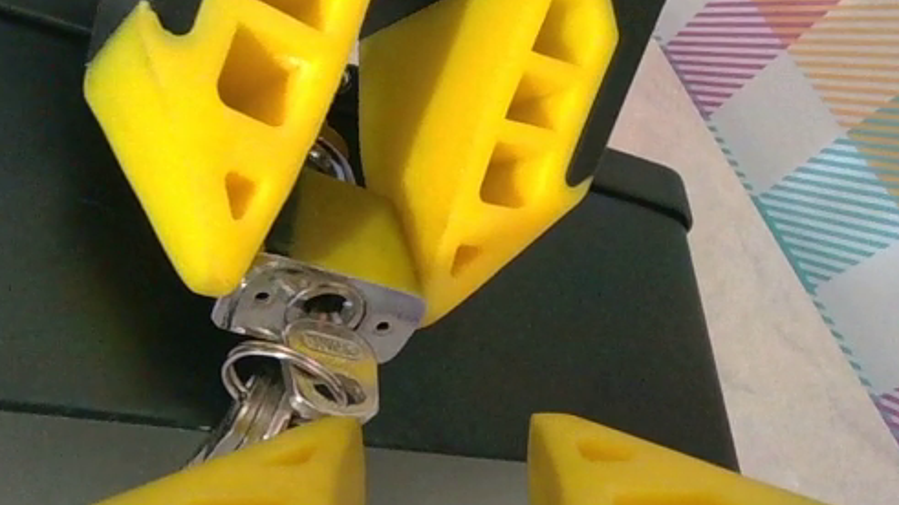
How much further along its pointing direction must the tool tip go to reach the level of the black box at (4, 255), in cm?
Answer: approximately 2.8 cm
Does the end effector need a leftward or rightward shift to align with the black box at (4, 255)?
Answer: left
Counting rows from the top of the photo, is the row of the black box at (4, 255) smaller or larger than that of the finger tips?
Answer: smaller
